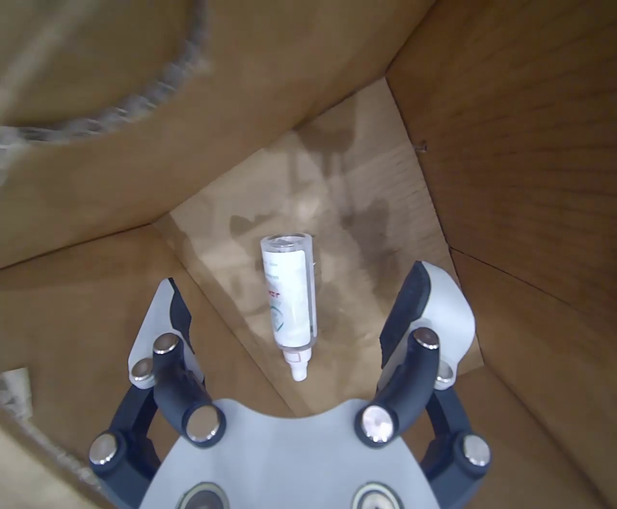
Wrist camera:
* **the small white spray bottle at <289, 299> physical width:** 1.5 inches
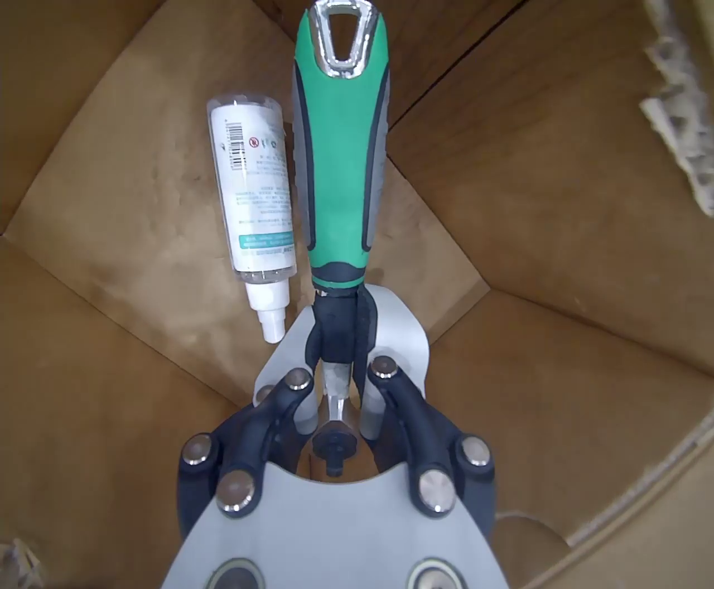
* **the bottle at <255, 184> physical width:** 1.5 inches
